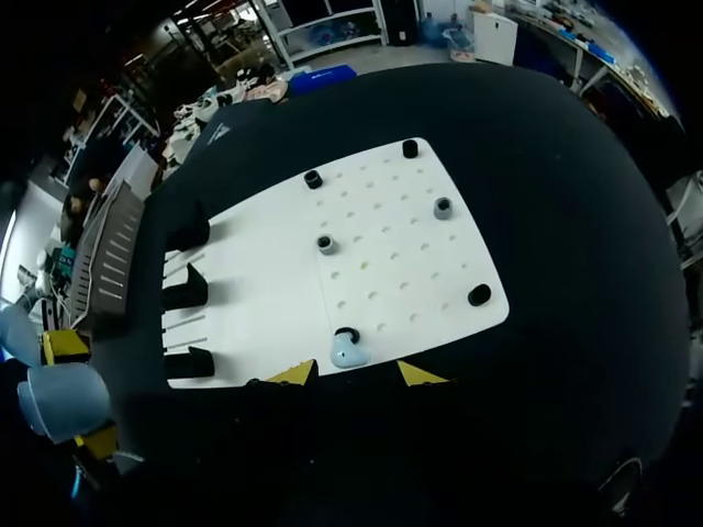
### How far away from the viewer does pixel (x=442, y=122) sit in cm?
17.8 cm

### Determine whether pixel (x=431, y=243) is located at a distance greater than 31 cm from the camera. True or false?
false

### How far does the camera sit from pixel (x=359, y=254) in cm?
14.9 cm

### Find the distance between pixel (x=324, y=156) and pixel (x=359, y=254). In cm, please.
11.0 cm

